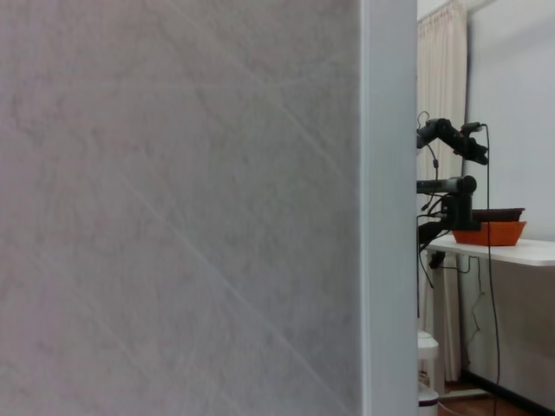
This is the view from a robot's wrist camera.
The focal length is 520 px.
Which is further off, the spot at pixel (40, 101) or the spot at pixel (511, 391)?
The spot at pixel (511, 391).
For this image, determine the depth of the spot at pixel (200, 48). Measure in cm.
Approximately 47 centimeters.
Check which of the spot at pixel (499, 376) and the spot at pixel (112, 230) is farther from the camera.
The spot at pixel (499, 376).
